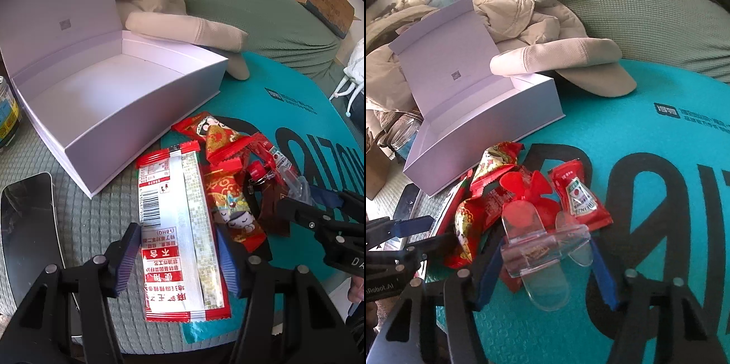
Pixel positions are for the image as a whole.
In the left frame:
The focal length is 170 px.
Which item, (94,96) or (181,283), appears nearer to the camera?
(181,283)

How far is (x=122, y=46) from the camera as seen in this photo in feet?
0.796

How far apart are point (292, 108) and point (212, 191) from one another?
30.9 centimetres

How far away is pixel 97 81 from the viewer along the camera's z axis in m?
0.198

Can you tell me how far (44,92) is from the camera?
0.571 feet

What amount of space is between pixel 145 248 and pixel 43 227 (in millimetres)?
87

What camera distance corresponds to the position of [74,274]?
63mm

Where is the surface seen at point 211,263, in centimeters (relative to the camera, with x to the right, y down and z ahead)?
(1.9, 5.0, 9.7)

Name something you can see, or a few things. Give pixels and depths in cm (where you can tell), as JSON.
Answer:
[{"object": "red wrappers", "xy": [228, 196], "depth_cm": 12.1}, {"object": "phone", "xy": [29, 224]}, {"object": "long packet", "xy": [178, 233], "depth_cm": 11.0}, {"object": "white box", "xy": [116, 92], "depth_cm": 18.9}]

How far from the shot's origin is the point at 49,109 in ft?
0.522

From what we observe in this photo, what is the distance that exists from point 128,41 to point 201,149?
0.894 ft

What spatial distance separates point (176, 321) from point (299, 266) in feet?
0.275

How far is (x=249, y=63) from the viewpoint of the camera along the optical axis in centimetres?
35.3

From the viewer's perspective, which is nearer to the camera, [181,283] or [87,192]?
[181,283]

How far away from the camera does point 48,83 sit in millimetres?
176

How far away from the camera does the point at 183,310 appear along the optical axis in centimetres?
9.0

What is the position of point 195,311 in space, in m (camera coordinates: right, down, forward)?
(0.010, 0.083, 0.088)

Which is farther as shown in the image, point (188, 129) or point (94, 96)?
point (94, 96)
